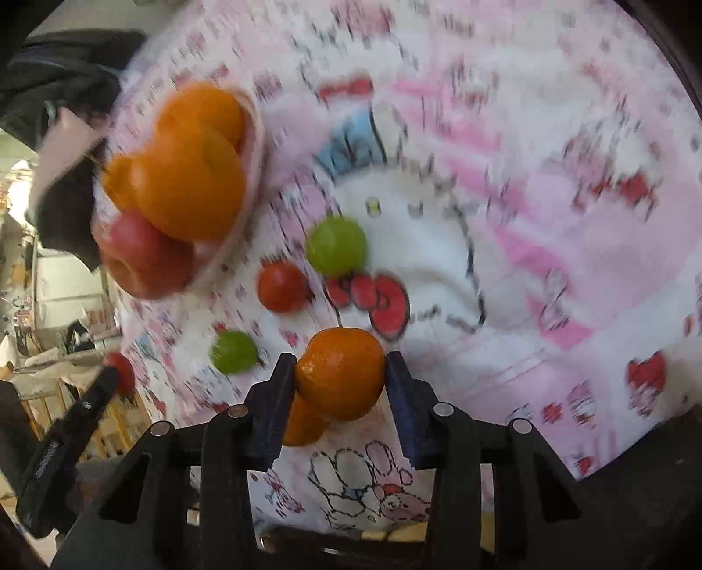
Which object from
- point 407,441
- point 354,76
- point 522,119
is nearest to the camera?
point 407,441

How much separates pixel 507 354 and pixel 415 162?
106 mm

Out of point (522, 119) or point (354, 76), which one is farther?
point (354, 76)

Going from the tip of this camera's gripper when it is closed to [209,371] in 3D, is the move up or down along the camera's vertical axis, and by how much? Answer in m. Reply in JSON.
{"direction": "down", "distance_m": 0.035}

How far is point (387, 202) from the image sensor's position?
138 mm

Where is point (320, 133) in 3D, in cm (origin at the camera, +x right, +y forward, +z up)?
(-1.3, 15.5, 10.3)

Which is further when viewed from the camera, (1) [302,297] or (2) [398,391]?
(1) [302,297]

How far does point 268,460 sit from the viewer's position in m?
0.064

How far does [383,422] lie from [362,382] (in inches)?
2.17

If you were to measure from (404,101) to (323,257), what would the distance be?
10.3cm

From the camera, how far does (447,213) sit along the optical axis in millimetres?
119

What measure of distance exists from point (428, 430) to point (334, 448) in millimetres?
106

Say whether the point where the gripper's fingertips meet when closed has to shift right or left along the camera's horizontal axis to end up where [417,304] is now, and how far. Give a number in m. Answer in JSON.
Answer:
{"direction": "right", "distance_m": 0.038}

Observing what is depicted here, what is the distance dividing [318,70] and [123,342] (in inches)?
16.67

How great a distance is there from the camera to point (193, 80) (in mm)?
242

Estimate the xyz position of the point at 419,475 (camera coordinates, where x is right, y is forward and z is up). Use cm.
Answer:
(4.5, 12.1, -10.3)

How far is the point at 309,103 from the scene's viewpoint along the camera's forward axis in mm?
160

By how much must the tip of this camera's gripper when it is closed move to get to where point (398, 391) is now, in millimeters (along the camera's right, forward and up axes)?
(19, -41, 2)

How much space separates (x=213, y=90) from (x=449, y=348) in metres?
0.244

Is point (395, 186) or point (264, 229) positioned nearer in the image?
point (395, 186)

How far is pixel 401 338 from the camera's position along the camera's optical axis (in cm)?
13.4

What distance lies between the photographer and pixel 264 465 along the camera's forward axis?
6.2 cm

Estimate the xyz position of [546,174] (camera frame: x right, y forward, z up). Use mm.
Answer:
(97, 91, 55)

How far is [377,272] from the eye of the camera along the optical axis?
14.4 centimetres

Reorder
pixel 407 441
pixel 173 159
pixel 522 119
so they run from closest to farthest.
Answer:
pixel 407 441 → pixel 522 119 → pixel 173 159

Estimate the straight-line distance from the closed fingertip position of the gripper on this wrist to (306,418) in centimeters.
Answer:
3.8

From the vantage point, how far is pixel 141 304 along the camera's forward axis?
268 millimetres
